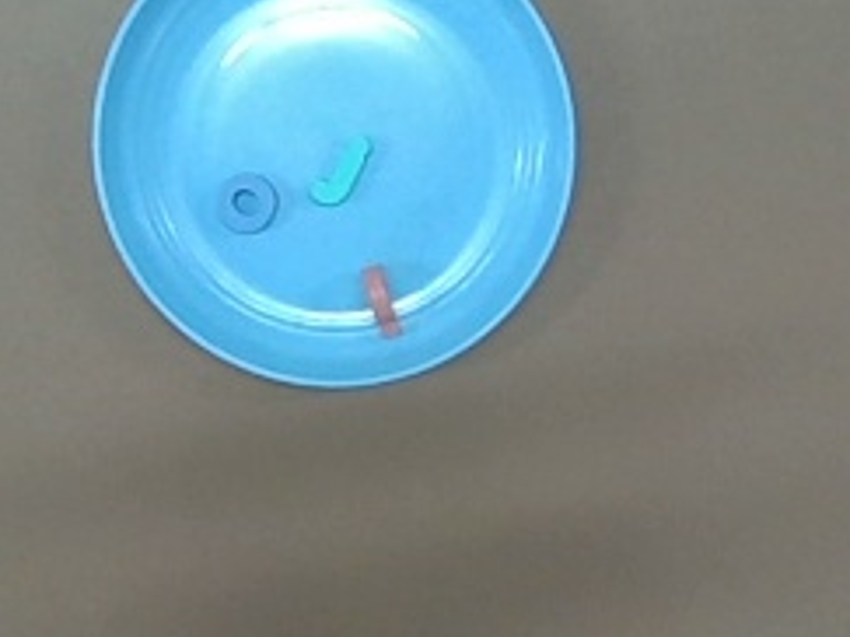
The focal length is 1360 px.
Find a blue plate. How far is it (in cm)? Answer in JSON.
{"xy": [337, 106], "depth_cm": 57.3}
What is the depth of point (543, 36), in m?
0.550
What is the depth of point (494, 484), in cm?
61.9
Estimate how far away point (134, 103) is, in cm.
56.0
